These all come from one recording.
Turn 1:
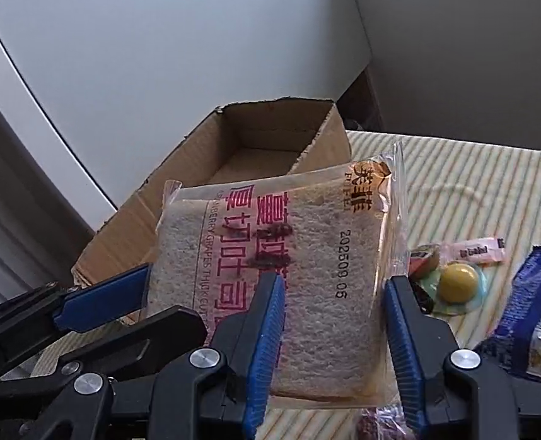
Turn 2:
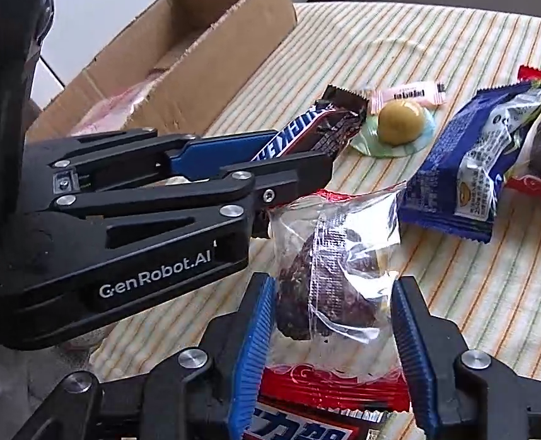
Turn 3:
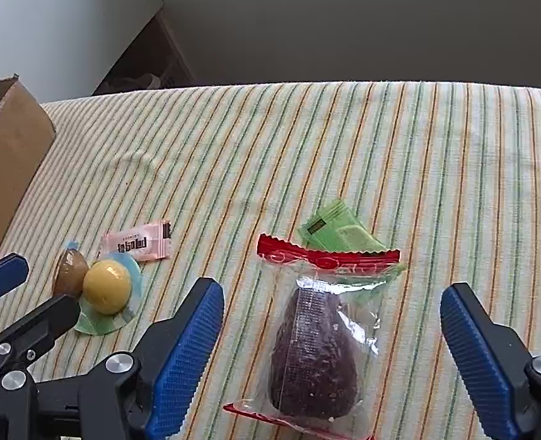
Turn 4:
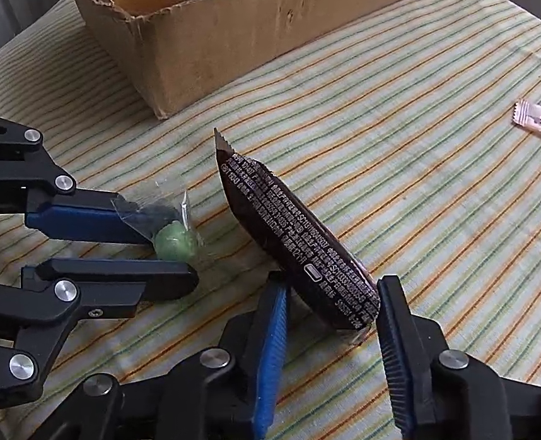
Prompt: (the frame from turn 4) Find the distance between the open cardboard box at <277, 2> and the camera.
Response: The open cardboard box at <277, 2> lies at roughly 17.1 centimetres from the camera.

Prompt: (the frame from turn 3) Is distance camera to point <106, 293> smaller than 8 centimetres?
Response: No

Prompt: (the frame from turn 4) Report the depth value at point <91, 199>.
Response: Relative to the camera, point <91, 199> sits at a depth of 13.2 centimetres.

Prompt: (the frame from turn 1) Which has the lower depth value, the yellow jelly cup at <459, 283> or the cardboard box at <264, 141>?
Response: In the comparison between the yellow jelly cup at <459, 283> and the cardboard box at <264, 141>, the closer to the camera is the yellow jelly cup.

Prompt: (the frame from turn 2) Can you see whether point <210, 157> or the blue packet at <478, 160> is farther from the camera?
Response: Of point <210, 157> and the blue packet at <478, 160>, the more remote from the camera is point <210, 157>.

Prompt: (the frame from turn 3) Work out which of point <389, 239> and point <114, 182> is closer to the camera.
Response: When point <389, 239> and point <114, 182> are compared by distance to the camera, the closer is point <389, 239>.

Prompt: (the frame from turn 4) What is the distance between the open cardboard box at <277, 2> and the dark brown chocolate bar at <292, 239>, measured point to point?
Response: The open cardboard box at <277, 2> and the dark brown chocolate bar at <292, 239> sit about 12.8 centimetres from each other.

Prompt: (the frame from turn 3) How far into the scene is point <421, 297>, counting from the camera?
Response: The distance between the lens and point <421, 297> is 14.2 centimetres.

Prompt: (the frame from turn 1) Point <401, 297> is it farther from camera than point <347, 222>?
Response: No

